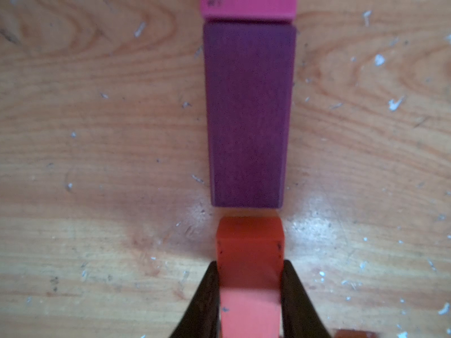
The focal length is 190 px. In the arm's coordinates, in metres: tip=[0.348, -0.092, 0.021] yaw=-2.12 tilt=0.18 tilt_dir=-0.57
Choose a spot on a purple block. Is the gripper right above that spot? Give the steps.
Purple block: at (245, 183)
Spot straight below the gripper: (251, 270)
Offset right in the picture ≈ -0.002 m
Offset up in the picture ≈ 0.048 m
Picture right, in the arm's axes = (cos(yaw), sin(yaw)) = (cos(-2.12), sin(-2.12)) = (-0.522, -0.853)
Picture up, in the arm's axes = (-sin(yaw), cos(yaw)) = (0.853, -0.522)
Move = offset right × picture right + offset up × picture up = -0.002 × (-0.522, -0.853) + 0.048 × (0.853, -0.522) = (0.042, -0.023) m
Target = tip + move = (0.348, -0.092) + (0.042, -0.023) = (0.390, -0.115) m
Distance to move = √(0.042² + (-0.023)²) = 0.048 m
Lined up (within 0.02 m)? 0.048 ≥ 0.02, so no
